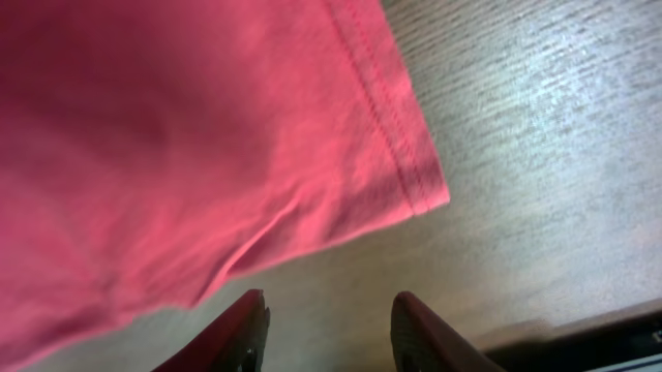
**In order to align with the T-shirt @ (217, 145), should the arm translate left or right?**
left

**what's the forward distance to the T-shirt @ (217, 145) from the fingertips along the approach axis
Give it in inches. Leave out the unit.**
1.9

